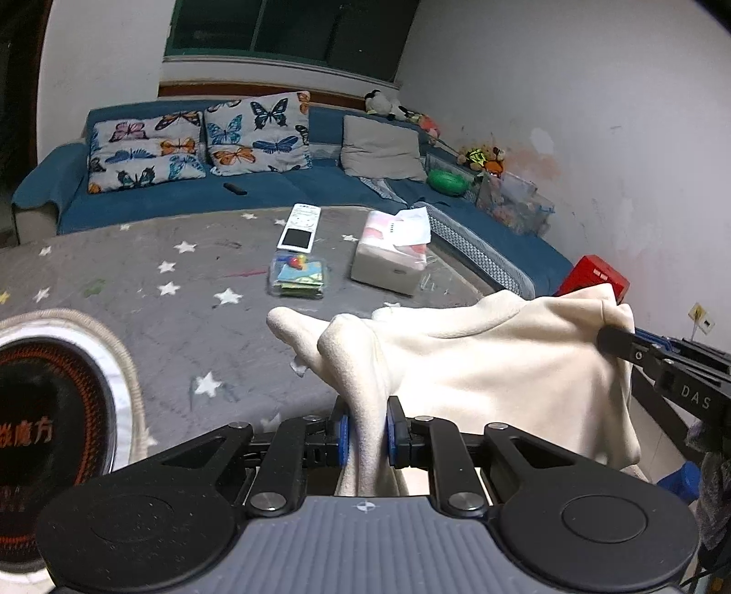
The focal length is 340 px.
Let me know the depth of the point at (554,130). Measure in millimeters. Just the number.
1658

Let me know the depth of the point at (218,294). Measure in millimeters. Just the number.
350

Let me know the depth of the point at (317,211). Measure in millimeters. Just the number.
539

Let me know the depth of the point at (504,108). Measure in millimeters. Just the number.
1902

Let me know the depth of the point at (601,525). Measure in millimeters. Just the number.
43

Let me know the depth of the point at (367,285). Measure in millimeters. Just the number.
434

